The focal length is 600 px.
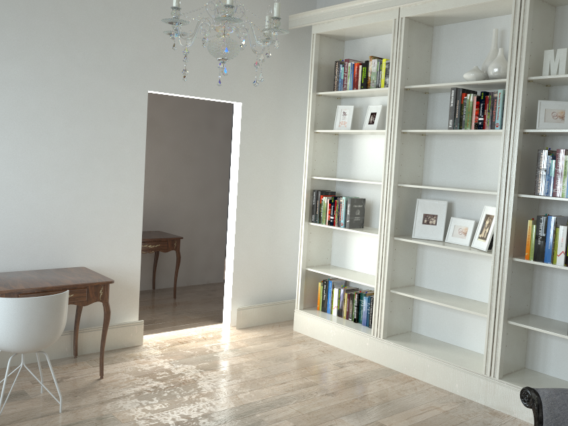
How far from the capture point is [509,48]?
3.75 meters

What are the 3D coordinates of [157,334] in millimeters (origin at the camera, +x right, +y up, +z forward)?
(-1059, -1021, 5031)

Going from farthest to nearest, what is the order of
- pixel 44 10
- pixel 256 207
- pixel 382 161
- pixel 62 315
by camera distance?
pixel 256 207 > pixel 382 161 > pixel 44 10 > pixel 62 315

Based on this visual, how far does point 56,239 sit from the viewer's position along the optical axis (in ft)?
14.2

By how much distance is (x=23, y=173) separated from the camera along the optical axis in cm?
412

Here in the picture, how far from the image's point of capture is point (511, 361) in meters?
3.98

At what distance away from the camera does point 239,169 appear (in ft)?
17.3

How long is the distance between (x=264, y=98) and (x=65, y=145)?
6.07ft

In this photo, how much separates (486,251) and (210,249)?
382cm

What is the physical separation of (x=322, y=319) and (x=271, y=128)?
1.78 m

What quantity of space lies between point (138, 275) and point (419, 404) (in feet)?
7.67

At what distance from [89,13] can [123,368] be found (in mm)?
2553

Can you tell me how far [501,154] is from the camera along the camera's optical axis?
3.81m

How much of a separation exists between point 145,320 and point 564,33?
4.07 m

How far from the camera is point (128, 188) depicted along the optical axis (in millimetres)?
4626

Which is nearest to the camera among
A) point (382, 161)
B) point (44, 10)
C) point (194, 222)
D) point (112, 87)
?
point (44, 10)

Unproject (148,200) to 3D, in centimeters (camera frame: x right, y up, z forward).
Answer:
(-148, 13, 653)

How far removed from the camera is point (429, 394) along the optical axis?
4.06 m

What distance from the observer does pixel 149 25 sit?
181 inches

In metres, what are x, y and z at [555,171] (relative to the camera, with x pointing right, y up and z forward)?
(1.65, 0.25, 3.63)

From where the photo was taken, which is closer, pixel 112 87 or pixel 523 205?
pixel 523 205

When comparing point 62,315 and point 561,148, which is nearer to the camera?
point 62,315

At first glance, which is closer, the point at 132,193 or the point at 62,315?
the point at 62,315
